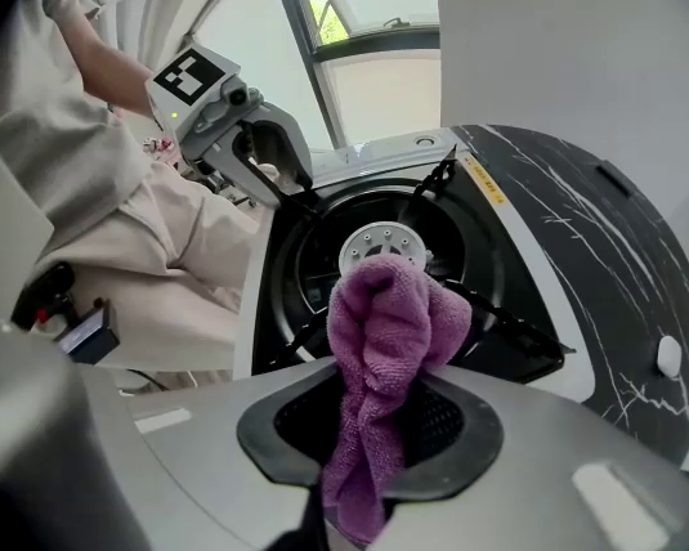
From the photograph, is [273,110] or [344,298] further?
[273,110]

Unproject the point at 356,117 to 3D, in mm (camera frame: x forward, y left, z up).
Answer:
(1191, -56, 1177)

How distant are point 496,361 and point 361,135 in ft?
5.608

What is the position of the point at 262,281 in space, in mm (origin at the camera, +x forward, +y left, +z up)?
(173, 75, -6)

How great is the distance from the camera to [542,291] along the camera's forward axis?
0.309ft

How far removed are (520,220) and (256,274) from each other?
0.242 metres

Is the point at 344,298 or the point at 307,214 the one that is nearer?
the point at 344,298

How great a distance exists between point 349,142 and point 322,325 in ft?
5.918

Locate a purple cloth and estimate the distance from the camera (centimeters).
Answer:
(389, 325), 8.4 centimeters

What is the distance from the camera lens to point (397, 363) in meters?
0.078

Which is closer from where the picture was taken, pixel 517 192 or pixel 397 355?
pixel 397 355

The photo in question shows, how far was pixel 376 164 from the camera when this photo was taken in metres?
0.200

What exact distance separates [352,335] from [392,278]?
0.033m

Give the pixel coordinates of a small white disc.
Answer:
(666,355)

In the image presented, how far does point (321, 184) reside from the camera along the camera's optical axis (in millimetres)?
211

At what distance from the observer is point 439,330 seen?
8.6cm

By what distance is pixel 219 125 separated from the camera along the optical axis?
0.151 meters

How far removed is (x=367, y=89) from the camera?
92.2cm

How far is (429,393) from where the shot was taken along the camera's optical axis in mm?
69
